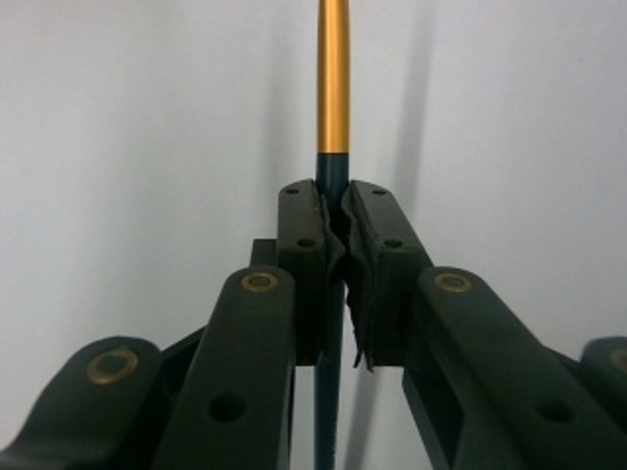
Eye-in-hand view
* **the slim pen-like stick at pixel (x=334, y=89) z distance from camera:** 10.4 cm
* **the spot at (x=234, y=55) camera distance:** 15.3 cm
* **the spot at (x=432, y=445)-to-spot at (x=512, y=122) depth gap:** 7.0 cm
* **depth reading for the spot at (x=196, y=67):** 15.3 cm
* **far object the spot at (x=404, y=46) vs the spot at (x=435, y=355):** the spot at (x=404, y=46)
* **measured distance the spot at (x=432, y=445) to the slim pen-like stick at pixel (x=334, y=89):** 8.0 cm
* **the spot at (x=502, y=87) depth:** 14.6 cm
